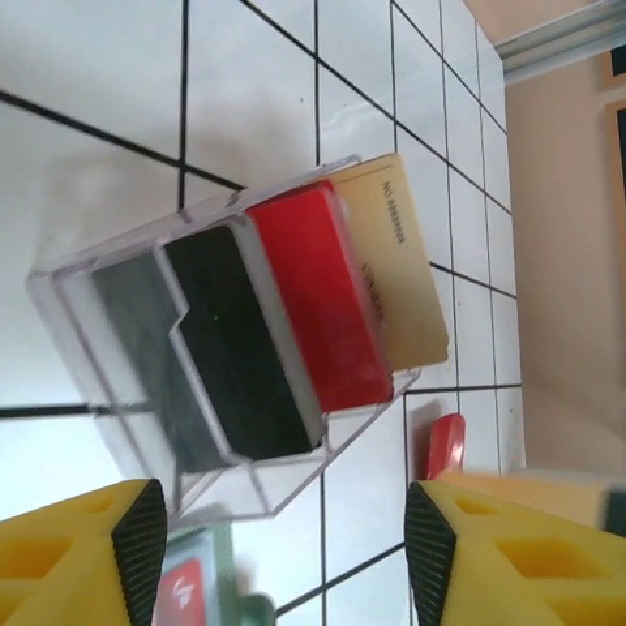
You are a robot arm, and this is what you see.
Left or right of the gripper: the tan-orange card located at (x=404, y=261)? For the tan-orange card located at (x=404, y=261), it's right.
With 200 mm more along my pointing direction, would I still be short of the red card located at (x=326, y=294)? no
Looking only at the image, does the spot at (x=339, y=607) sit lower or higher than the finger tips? The spot at (x=339, y=607) is lower in the image.
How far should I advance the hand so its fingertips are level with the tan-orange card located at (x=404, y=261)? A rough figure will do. Approx. 129 mm.
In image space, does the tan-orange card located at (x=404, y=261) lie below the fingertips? No.
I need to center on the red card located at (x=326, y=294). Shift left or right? Right, I think.
